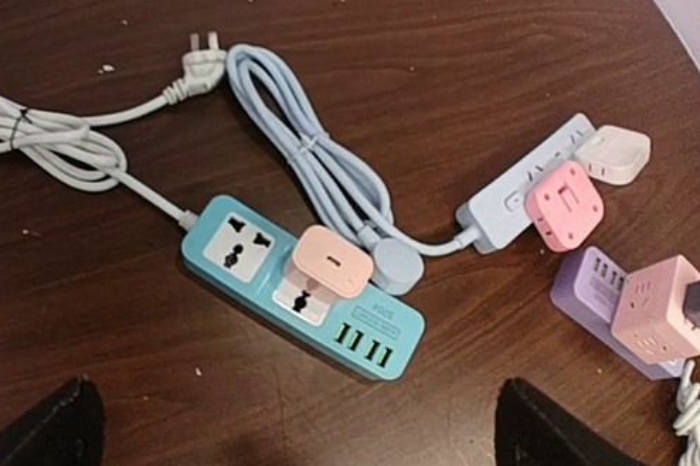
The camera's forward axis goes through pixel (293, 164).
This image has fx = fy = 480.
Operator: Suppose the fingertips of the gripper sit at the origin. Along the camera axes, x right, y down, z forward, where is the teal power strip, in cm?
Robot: (-3.8, -0.2, 19.2)
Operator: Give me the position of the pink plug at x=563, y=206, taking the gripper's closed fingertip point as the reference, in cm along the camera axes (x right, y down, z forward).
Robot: (20.4, -2.1, 23.0)
